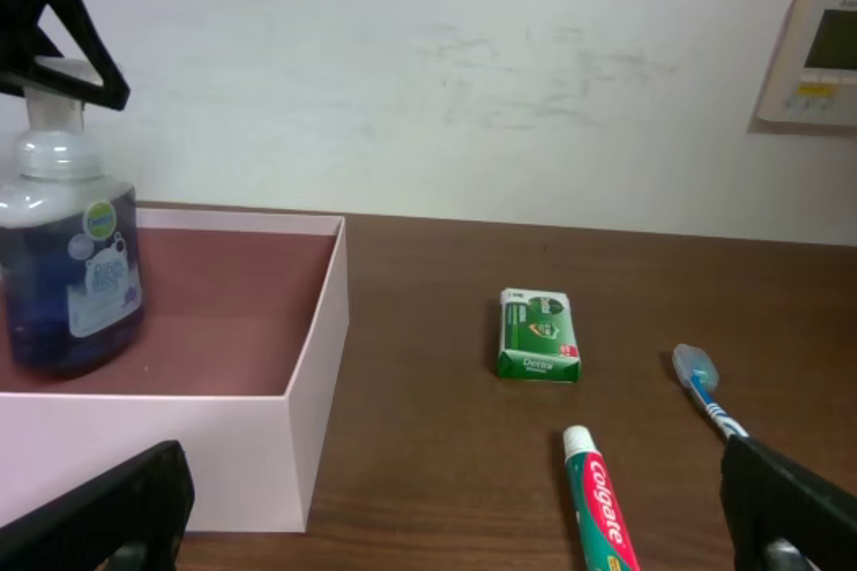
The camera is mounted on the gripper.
Between the green carton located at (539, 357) and the toothpaste tube located at (598, 506), the end-of-arm tool is nearest to the toothpaste tube.
